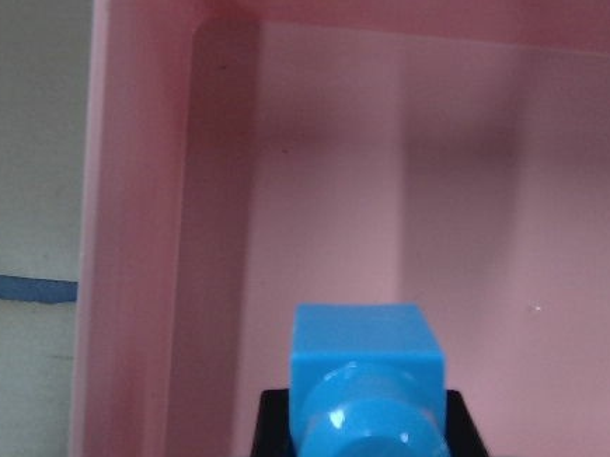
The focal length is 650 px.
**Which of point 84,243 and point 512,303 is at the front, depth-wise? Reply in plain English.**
It's point 84,243.

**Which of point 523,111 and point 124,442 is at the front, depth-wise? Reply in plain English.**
It's point 124,442.

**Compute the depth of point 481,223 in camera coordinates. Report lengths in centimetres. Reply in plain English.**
That's 27.6 cm.

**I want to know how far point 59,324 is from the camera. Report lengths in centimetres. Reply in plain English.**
Point 59,324 sits about 28.1 cm away.

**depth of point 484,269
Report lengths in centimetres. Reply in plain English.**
The camera is 27.9 cm from point 484,269.

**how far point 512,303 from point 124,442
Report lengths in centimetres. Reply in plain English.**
Just about 16.6 cm.

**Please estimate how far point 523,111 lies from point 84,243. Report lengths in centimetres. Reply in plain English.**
~18.5 cm

